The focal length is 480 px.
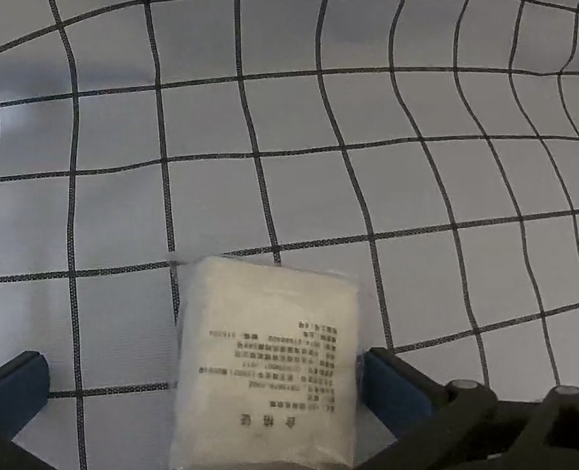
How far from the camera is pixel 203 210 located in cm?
16.2

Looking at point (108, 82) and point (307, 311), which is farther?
point (108, 82)

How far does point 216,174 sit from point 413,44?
0.373 ft

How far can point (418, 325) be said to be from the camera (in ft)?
0.512

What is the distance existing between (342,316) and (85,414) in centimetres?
8.2

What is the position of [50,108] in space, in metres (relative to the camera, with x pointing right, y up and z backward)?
(-0.093, 0.052, -0.167)

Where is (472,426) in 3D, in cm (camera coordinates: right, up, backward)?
(3.6, -3.5, -8.0)

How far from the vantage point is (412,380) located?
10.9 cm

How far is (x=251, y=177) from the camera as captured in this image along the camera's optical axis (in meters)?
0.171

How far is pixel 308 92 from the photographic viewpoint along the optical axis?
194 millimetres

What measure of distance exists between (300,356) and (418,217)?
0.261 feet

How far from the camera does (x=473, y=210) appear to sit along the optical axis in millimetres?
180

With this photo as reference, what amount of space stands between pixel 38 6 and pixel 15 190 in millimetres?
68

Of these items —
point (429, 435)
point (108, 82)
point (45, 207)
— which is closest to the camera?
point (429, 435)

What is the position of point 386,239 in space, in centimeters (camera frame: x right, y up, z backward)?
(3.5, -0.1, -16.8)

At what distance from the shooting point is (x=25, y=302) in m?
0.136

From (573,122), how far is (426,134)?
102 millimetres

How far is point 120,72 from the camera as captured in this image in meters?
0.174

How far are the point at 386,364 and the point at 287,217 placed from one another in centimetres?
6.6

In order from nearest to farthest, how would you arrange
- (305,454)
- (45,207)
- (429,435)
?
(429,435)
(305,454)
(45,207)

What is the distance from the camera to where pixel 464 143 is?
0.196m

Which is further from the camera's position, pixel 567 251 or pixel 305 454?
pixel 567 251
